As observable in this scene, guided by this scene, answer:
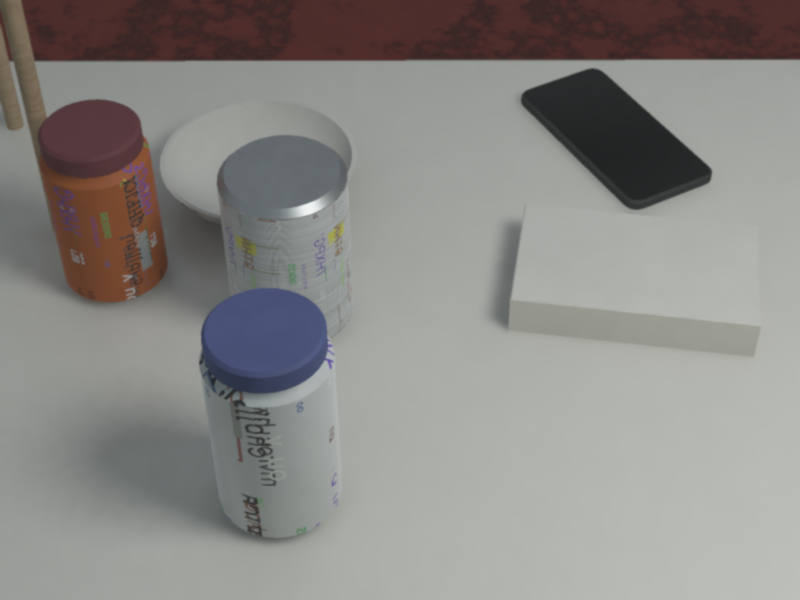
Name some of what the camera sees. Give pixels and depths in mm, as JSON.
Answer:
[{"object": "phone", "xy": [616, 138], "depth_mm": 999}, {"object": "jar", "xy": [102, 200], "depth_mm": 835}]

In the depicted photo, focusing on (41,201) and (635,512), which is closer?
(635,512)

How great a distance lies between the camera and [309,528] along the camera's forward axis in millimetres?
763

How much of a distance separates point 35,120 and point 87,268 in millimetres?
97

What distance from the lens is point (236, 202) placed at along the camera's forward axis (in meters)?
0.799

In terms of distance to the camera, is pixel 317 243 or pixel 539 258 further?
pixel 539 258

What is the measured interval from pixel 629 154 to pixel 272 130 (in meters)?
0.245

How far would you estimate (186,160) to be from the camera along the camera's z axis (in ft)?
3.191

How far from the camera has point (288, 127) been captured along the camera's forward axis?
99.8 cm

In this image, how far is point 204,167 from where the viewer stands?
98.0cm

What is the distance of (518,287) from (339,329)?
0.362 ft

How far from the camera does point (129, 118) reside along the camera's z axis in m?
0.843

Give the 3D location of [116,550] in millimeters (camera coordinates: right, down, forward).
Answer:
(-150, 132, 764)

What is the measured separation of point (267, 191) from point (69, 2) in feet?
5.712

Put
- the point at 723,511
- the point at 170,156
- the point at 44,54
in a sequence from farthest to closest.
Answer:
the point at 44,54
the point at 170,156
the point at 723,511

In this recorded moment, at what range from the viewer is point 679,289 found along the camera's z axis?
33.97 inches

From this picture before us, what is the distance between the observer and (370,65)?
1.078m

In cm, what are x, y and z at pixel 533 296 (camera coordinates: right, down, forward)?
(7.9, -0.2, 86.0)
